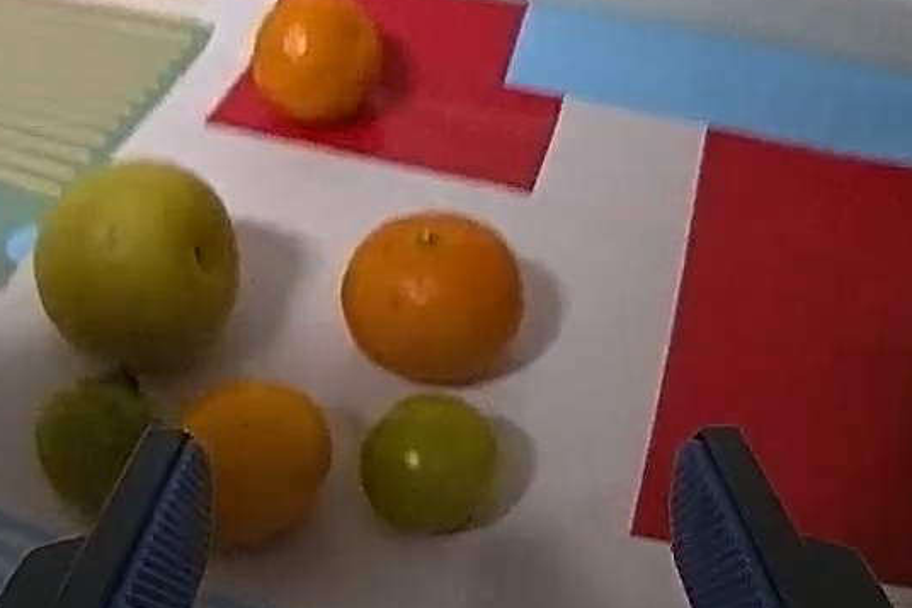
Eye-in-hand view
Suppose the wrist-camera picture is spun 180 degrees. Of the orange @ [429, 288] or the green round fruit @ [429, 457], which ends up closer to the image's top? the green round fruit
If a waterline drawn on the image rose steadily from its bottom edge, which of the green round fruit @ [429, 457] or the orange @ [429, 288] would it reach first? the green round fruit
